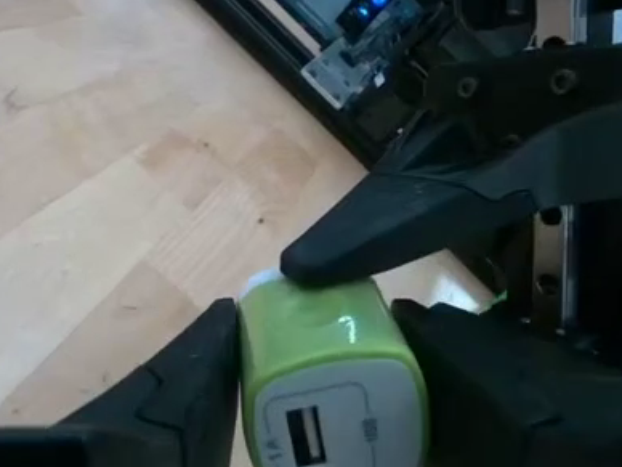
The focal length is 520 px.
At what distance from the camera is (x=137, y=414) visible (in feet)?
0.195

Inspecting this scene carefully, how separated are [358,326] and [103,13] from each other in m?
0.337

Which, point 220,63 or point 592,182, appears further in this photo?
point 220,63

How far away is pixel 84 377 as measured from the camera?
0.186 m

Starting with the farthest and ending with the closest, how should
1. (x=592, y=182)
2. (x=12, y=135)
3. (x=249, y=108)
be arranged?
(x=249, y=108) > (x=12, y=135) > (x=592, y=182)

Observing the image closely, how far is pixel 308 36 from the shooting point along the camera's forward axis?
1.796 feet

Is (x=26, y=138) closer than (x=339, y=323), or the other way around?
(x=339, y=323)

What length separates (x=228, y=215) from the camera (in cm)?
30.4

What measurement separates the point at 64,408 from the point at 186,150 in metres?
0.179

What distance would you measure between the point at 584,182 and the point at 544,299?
46 millimetres

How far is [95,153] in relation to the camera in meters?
0.258

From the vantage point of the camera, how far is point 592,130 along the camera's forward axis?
10.8 cm

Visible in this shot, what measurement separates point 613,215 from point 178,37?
1.128ft

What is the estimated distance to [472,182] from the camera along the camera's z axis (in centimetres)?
10.3

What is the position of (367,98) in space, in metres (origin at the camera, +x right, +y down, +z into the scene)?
(0.051, -0.124, 0.483)

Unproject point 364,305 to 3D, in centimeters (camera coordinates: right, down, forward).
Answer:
(0.9, 1.2, 9.0)

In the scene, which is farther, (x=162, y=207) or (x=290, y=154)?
(x=290, y=154)

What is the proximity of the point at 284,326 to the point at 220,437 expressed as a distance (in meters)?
0.020

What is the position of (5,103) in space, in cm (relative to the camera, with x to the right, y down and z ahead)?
(-14.6, -6.2, 23.5)

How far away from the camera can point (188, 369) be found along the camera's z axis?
72mm

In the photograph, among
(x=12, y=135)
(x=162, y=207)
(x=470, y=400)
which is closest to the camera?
(x=470, y=400)

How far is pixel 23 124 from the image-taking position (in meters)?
0.236

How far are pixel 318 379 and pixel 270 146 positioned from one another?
323mm
